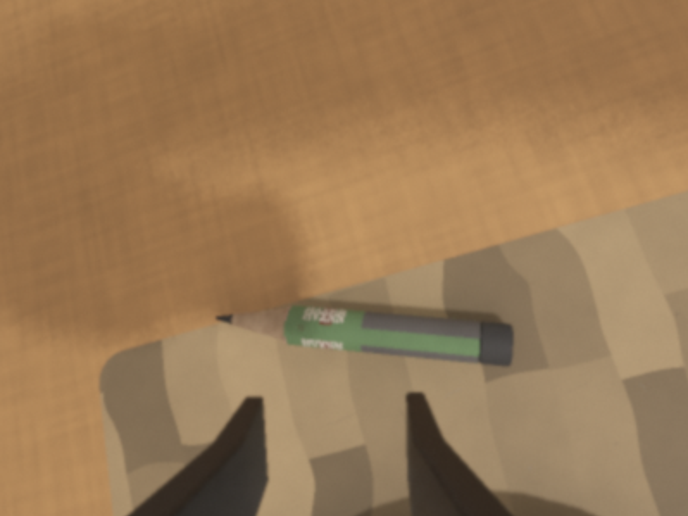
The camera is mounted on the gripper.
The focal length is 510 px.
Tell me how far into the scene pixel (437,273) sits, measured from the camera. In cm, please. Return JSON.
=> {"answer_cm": 24.0}
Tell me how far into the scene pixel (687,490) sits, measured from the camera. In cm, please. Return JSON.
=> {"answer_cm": 20.2}
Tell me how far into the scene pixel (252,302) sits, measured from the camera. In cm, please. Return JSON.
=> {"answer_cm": 26.0}
